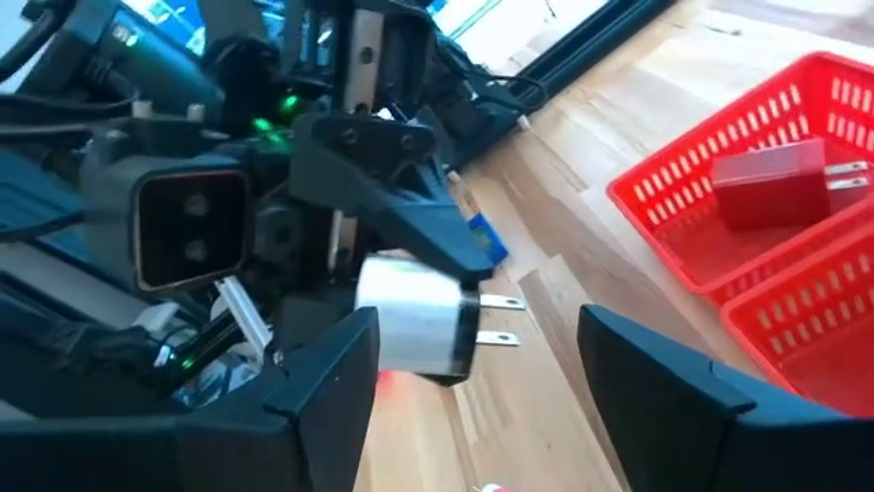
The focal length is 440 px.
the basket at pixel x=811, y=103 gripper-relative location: right 0.233 m, then up 0.042 m, then forward 0.210 m
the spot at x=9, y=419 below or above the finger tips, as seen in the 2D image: below
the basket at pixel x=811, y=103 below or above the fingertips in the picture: above
